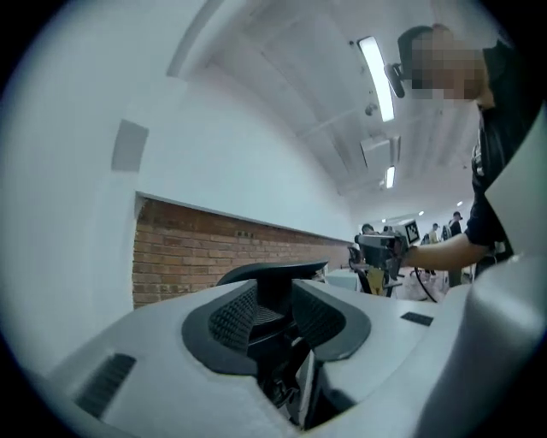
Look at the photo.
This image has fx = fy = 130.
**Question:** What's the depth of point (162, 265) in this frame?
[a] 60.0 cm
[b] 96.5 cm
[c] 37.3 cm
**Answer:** [a] 60.0 cm

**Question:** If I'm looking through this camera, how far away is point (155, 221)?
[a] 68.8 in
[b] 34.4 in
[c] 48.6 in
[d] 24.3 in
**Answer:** [d] 24.3 in

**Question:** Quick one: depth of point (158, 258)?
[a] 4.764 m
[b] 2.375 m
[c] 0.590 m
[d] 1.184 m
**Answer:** [c] 0.590 m

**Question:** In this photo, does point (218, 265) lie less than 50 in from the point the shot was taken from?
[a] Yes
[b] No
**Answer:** [a] Yes

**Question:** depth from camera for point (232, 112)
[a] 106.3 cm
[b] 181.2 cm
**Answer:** [a] 106.3 cm

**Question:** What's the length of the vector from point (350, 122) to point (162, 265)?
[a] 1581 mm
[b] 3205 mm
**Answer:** [b] 3205 mm

